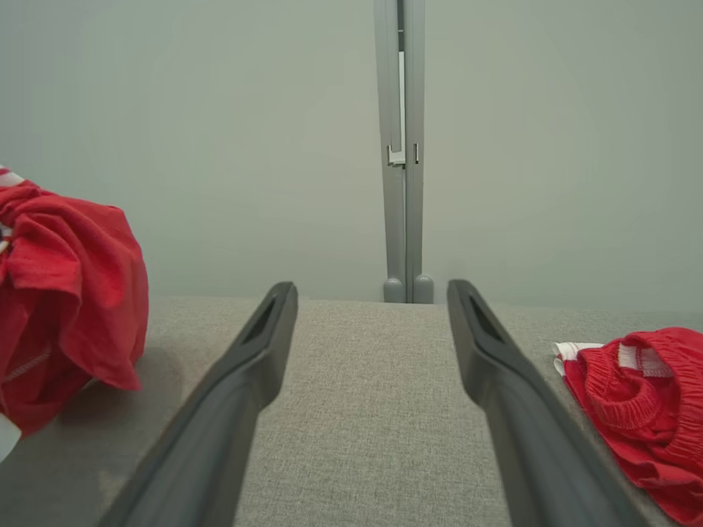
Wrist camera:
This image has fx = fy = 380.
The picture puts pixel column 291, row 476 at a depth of 23 cm.
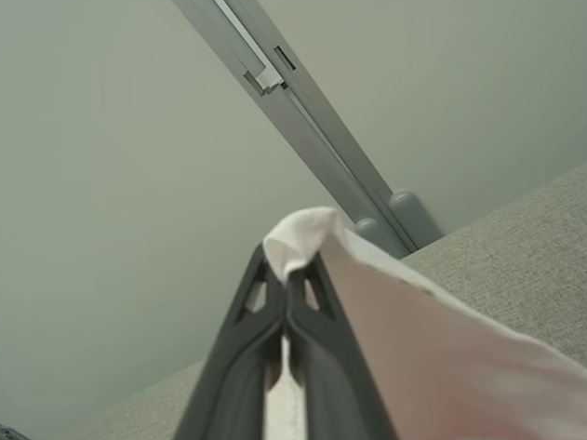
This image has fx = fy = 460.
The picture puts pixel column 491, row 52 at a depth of 50 cm.
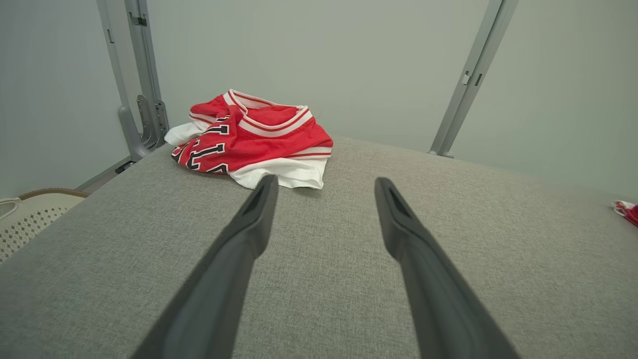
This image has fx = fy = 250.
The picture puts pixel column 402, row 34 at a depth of 60 cm.
